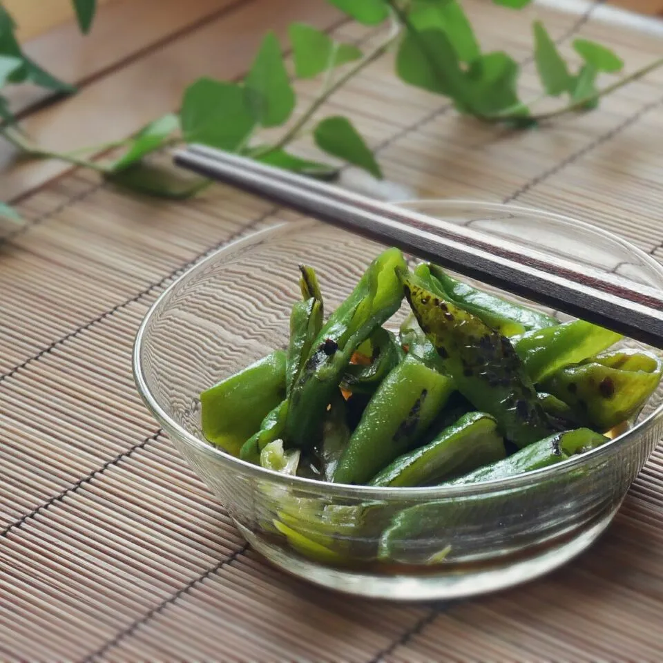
1. Okay, and how long is the bowl base?
Approximately 9.4 cm.
2. How much distance lies between the green leaf located at 158,181 and the bowl base located at 434,578, point to point?
Approximately 30.7 cm.
3. Estimate the actual length of the green leaf located at 158,181.
Approximately 4.4 cm.
